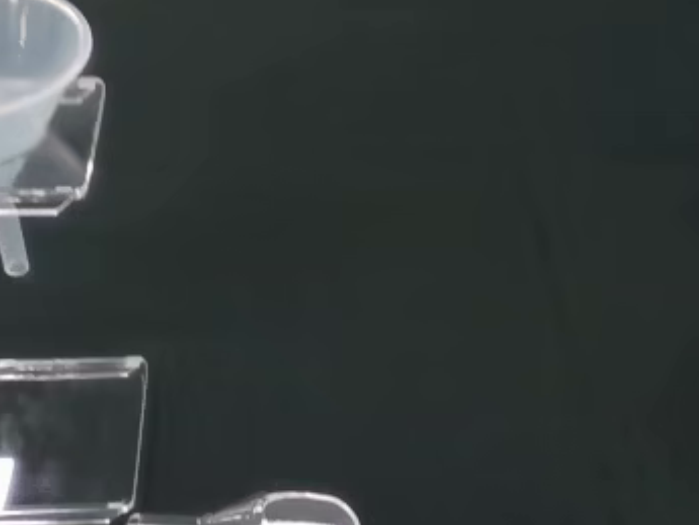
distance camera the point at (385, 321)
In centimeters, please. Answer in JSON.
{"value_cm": 67.1}

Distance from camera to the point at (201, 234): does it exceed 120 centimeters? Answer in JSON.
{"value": false}

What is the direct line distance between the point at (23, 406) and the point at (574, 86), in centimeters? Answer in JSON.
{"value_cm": 43.2}

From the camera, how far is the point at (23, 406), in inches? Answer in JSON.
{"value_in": 24.4}

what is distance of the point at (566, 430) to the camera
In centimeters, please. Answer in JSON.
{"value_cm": 61.8}

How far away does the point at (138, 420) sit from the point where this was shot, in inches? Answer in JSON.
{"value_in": 24.2}

